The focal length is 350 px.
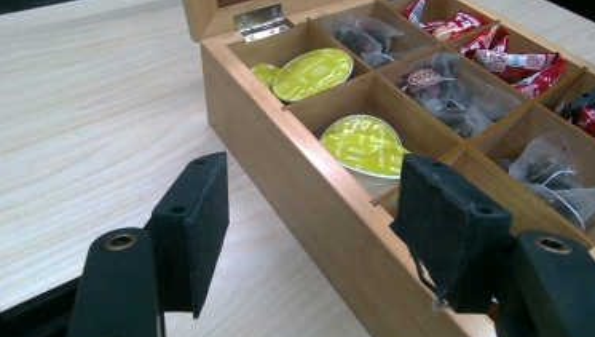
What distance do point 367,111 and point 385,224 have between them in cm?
10.2

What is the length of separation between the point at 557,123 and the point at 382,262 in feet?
0.480

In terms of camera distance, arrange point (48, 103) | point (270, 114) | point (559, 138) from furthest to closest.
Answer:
point (48, 103)
point (559, 138)
point (270, 114)

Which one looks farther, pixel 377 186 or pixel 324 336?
pixel 324 336

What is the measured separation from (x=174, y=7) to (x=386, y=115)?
0.290 metres

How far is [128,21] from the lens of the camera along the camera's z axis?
35.3 cm

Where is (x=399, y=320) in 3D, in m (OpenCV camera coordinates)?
(0.046, 0.068, 0.158)

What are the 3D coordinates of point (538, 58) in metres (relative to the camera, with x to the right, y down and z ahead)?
(0.170, -0.078, 0.247)

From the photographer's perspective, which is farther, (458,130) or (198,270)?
(458,130)

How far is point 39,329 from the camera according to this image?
60mm

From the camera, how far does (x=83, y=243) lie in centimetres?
20.3

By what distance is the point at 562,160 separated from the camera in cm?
20.6

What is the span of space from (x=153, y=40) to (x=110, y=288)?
1.104ft

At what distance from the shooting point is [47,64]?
297mm

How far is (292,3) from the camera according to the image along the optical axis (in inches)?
9.63

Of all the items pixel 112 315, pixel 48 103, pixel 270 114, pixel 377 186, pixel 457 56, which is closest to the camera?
pixel 112 315

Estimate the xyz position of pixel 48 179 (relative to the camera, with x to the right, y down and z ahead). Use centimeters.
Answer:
(-16.8, 0.8, 22.7)

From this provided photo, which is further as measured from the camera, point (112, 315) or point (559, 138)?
point (559, 138)

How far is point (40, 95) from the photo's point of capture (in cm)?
27.4

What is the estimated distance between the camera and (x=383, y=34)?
0.266 metres

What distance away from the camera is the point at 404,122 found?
211mm

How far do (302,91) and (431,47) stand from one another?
0.101 metres
